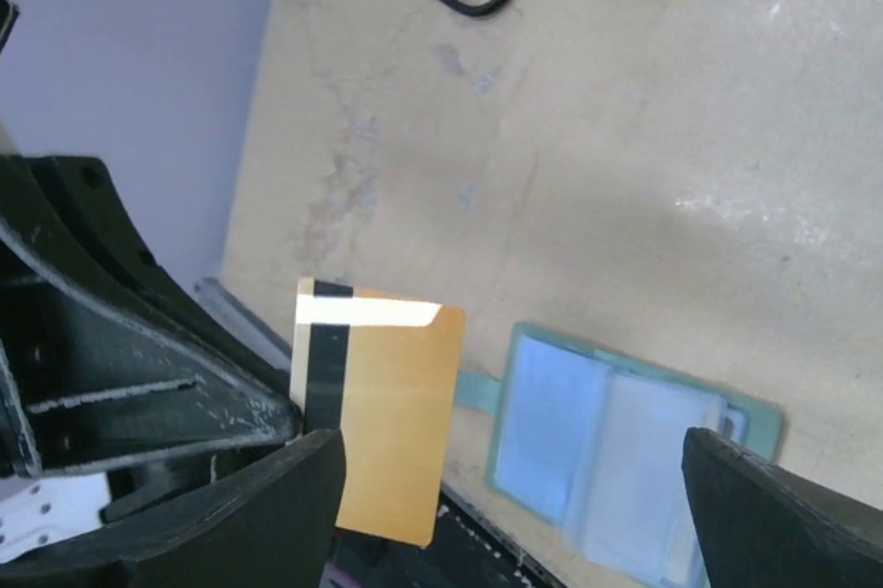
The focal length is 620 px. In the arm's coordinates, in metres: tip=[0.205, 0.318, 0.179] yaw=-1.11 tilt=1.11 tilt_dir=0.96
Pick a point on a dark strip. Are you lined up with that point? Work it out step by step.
Dark strip: at (329, 336)
Going straight down, the gripper lands at: (778, 422)
Gap right in the image ≈ -0.069 m
Gap up in the image ≈ 0.031 m
Image right, in the arm's axes = (cos(yaw), sin(yaw)) = (cos(-1.11), sin(-1.11)) = (0.445, -0.896)
Image up, in the arm's axes = (-sin(yaw), cos(yaw)) = (0.896, 0.445)
Move = gap right · image right + gap up · image up = -0.069 · (0.445, -0.896) + 0.031 · (0.896, 0.445) = (-0.003, 0.076) m
New position = tip + move = (0.205, 0.318) + (-0.003, 0.076) = (0.202, 0.394) m
Distance to move = √((-0.003)² + 0.076²) = 0.076 m
Lined up (within 0.02 m)? 0.076 ≥ 0.02, so no
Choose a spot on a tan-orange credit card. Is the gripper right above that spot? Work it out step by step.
Tan-orange credit card: at (376, 353)
Going straight down, the gripper lands at: (778, 422)
Gap right in the image ≈ -0.058 m
Gap up in the image ≈ 0.025 m
Image right, in the arm's axes = (cos(yaw), sin(yaw)) = (cos(-1.11), sin(-1.11)) = (0.445, -0.896)
Image up, in the arm's axes = (-sin(yaw), cos(yaw)) = (0.896, 0.445)
Move = gap right · image right + gap up · image up = -0.058 · (0.445, -0.896) + 0.025 · (0.896, 0.445) = (-0.003, 0.063) m
New position = tip + move = (0.205, 0.318) + (-0.003, 0.063) = (0.202, 0.381) m
Distance to move = √((-0.003)² + 0.063²) = 0.063 m
Lined up (within 0.02 m)? 0.063 ≥ 0.02, so no
